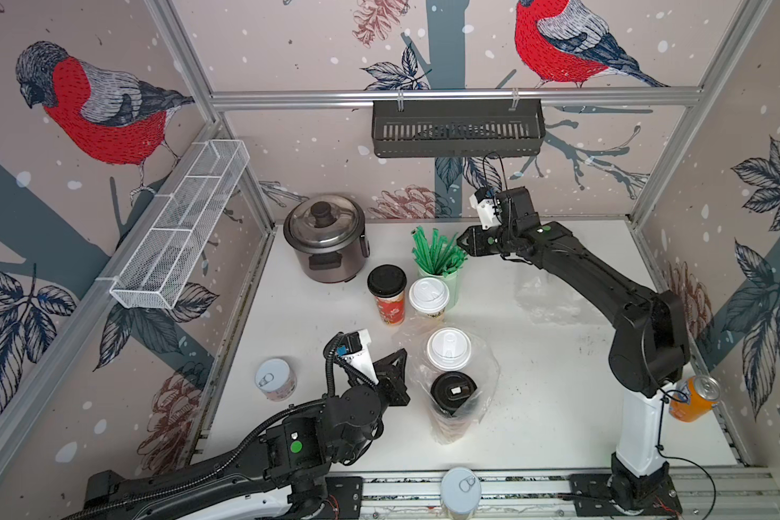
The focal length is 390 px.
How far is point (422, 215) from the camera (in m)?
1.27
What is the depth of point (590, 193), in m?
1.21
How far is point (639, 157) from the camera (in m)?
1.10
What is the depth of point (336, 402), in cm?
52.0
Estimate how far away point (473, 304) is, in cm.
103.2
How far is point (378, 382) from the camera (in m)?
0.63
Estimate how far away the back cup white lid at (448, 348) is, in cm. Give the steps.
Edges: (448, 327), (448, 370)
True size ~ 8.3 cm
Apparent size = 370 - 327 = 43 px
Depth = focal length * true size / apparent size = 390 * 8.3 / 43 = 75.3 cm
